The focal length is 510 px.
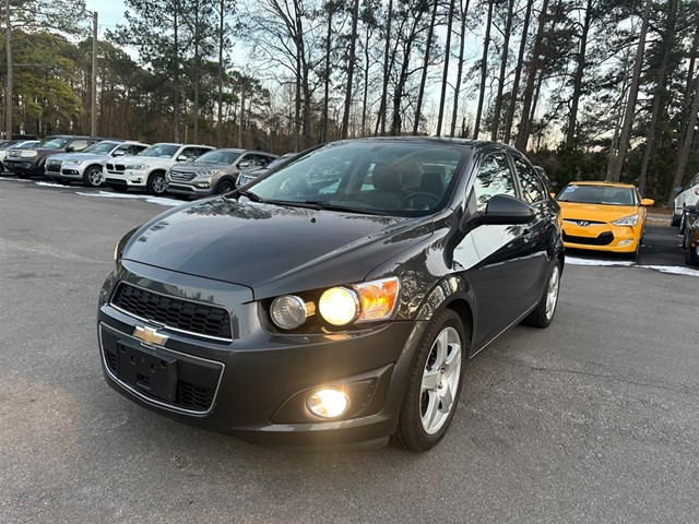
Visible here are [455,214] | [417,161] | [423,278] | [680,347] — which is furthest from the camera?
[680,347]

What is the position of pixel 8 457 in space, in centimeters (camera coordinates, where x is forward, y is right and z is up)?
(234, -157, -90)

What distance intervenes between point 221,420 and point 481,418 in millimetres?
1586

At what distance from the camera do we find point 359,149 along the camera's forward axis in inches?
152

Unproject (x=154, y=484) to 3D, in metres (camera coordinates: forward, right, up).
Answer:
(2.21, -0.85, -0.97)

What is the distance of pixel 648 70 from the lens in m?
28.3

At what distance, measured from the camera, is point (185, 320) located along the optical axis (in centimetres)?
218

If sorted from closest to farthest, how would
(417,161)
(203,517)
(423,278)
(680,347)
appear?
(203,517) → (423,278) → (417,161) → (680,347)

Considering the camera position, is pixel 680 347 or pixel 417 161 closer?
pixel 417 161

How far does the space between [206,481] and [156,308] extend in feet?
2.63

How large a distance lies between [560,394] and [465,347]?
99 cm

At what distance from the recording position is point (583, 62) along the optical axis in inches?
1146

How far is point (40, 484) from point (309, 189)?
222 centimetres

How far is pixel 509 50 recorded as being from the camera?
29.1m

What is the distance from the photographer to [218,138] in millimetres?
41281

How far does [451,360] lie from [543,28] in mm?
28829

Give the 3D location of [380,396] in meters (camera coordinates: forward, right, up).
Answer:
(2.19, 0.13, -0.58)

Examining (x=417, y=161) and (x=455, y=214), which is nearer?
(x=455, y=214)

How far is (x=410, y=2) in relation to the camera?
31.6 metres

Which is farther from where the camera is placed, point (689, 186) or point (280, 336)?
point (689, 186)

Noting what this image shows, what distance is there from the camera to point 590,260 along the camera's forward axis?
8992 mm

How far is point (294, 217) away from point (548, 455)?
186cm

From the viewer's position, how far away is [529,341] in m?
4.45
